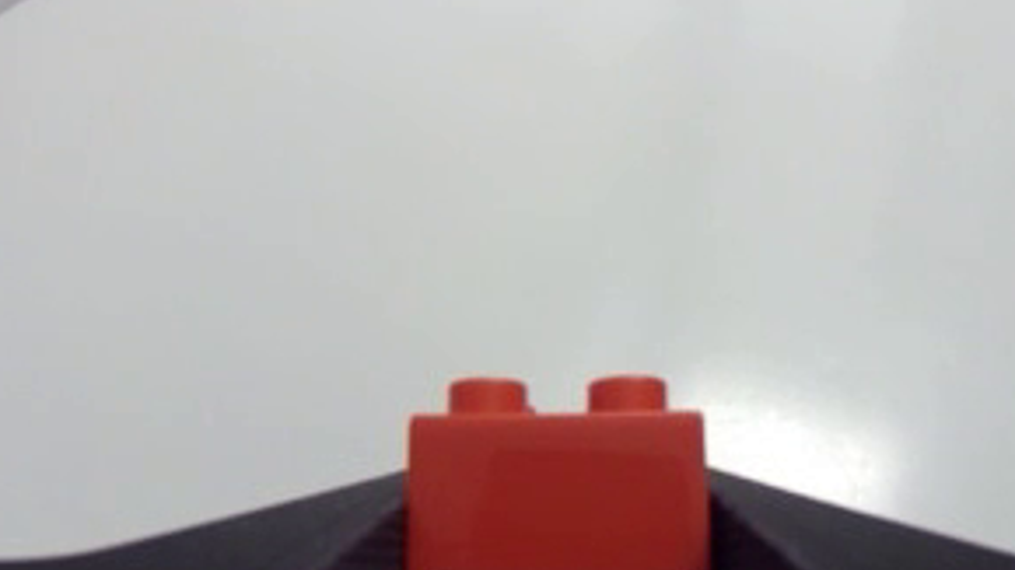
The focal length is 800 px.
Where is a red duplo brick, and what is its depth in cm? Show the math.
Pixel: (558, 491)
Edges: (404, 484), (708, 484)
Span in the image = 708 - 404 = 304 px
Physical span ~ 3.4 cm
Depth = focal length * physical span / span in the image = 800 * 3.4 / 304 = 8.9 cm
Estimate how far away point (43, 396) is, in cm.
17.9
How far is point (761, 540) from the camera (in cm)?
6.9
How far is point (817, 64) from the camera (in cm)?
31.7
